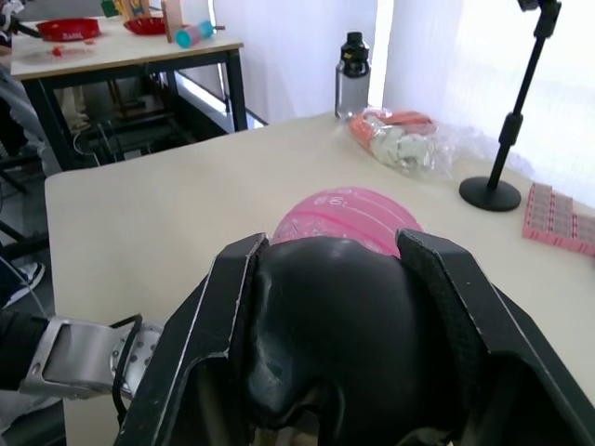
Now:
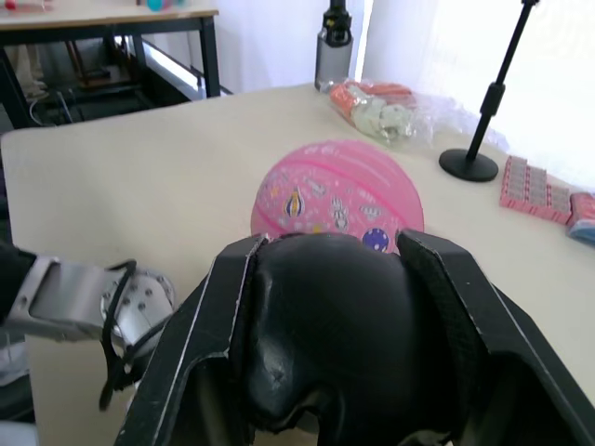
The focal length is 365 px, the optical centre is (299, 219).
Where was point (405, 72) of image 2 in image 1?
[425, 97]
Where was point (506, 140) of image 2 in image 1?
[530, 166]
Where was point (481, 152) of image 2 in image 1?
[503, 180]
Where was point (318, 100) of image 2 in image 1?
[338, 130]
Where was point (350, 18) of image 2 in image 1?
[366, 50]
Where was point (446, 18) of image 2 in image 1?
[464, 45]
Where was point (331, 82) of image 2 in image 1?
[350, 113]
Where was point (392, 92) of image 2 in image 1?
[411, 121]
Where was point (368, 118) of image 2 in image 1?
[386, 149]
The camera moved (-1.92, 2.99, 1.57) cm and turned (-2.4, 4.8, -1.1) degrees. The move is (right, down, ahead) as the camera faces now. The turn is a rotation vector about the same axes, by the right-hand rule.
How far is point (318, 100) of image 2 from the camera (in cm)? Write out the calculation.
Same point in image 1: (338, 130)
Lens distortion: small
Corrected for the turn = (338, 130) rotated by (2.4, -4.8, 1.1) degrees = (309, 115)
Disparity in y = 115 - 100 = 15 px
Pixels from centre = 115 - 219 = -104 px
Depth = (focal length × move down - pixels from centre × move ahead) / disparity = (365 × 2.99 - (-104) × 1.57) / 15 = (1091.35 - (-163.28)) / 15 = 1254.63 / 15 = 83.6 cm
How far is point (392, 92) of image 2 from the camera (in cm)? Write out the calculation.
Same point in image 1: (411, 121)
Lens distortion: small
Corrected for the turn = (411, 121) rotated by (2.4, -4.8, 1.1) degrees = (381, 109)
Disparity in y = 109 - 92 = 17 px
Pixels from centre = 109 - 219 = -110 px
Depth = (focal length × move down - pixels from centre × move ahead) / disparity = (365 × 2.99 - (-110) × 1.57) / 17 = (1091.35 - (-172.7)) / 17 = 1264.05 / 17 = 74.4 cm
